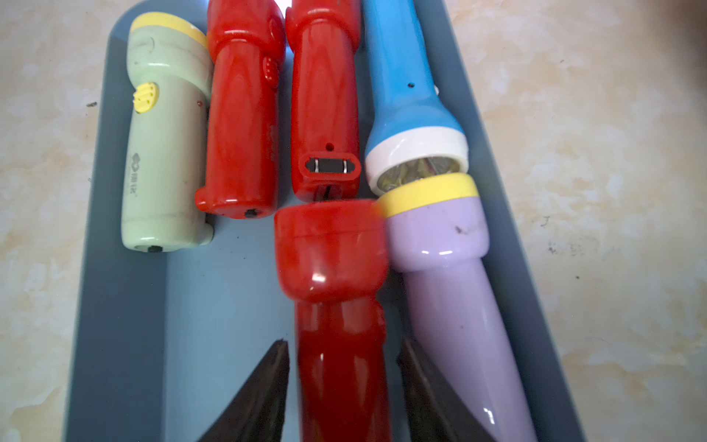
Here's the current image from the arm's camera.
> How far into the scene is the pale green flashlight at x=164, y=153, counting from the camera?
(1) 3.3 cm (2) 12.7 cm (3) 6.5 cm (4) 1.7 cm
2
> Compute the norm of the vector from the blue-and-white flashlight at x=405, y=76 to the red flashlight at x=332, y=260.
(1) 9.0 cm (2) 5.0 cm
1
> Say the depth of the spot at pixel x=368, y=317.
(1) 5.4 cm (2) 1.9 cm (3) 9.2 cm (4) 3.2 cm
3
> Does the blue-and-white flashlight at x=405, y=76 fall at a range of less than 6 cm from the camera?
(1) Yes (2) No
2
